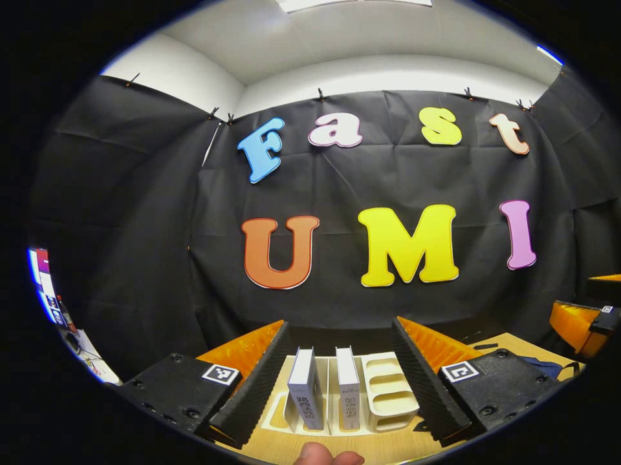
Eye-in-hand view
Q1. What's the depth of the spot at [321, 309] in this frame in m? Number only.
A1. 0.641

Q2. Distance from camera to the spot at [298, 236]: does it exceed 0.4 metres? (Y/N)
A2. Y

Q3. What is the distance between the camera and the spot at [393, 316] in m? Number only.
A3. 0.572

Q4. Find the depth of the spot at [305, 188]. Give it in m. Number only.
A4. 0.733

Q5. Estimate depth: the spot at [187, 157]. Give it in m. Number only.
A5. 0.767

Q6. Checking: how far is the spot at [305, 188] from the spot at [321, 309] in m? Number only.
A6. 0.485

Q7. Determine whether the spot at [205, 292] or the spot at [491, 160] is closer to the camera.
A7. spot at [491, 160]

